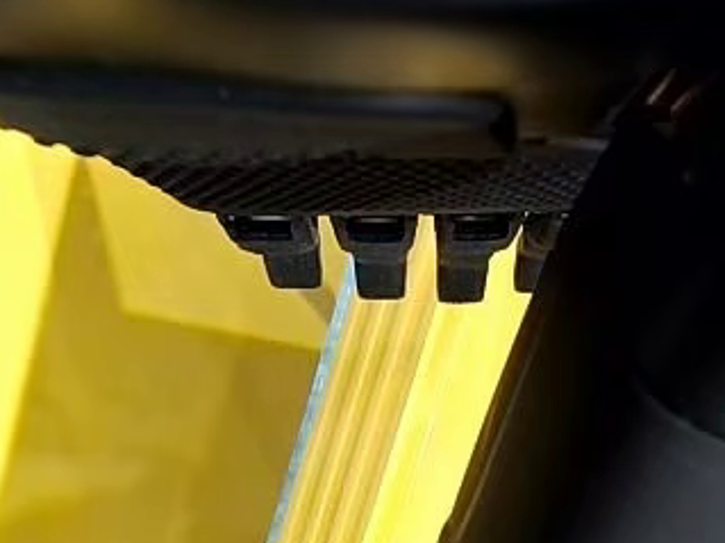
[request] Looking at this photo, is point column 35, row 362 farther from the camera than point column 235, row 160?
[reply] yes
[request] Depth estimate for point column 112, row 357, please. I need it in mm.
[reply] 576 millimeters
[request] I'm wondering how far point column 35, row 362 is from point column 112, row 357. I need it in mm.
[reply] 59 millimeters
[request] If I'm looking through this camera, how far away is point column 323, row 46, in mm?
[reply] 57 millimeters
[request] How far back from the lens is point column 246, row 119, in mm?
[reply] 66 millimeters
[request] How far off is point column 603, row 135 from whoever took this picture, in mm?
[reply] 63 millimeters
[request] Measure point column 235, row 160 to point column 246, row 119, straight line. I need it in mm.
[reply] 13 millimeters
